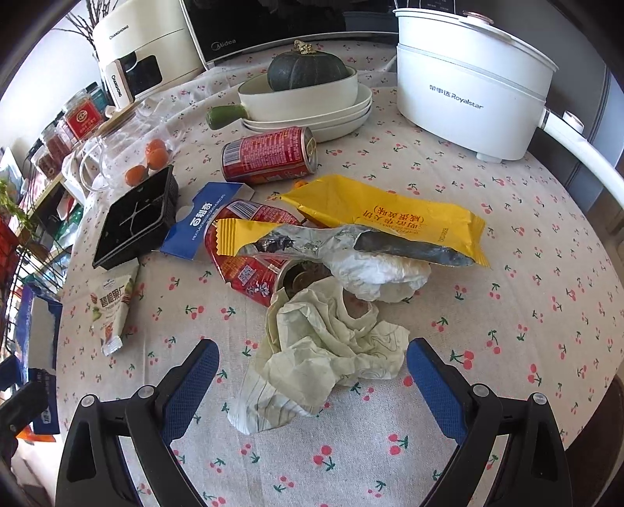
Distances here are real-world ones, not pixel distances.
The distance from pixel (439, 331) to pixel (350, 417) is three inches.
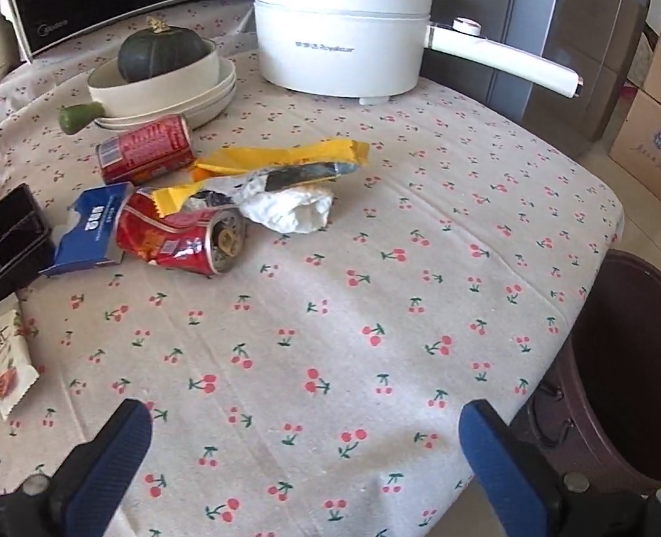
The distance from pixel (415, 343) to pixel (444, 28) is fifteen inches.
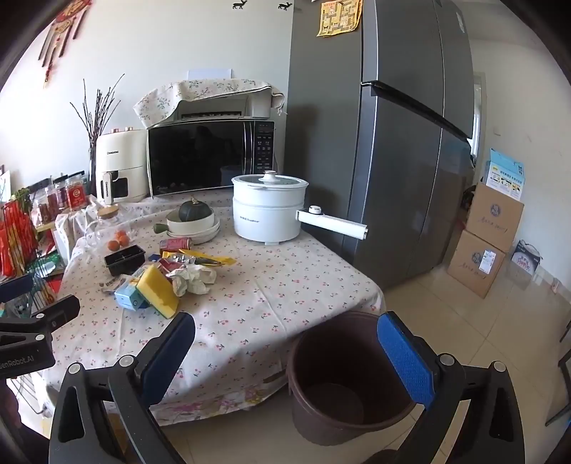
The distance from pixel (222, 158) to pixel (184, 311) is twenty-one inches.
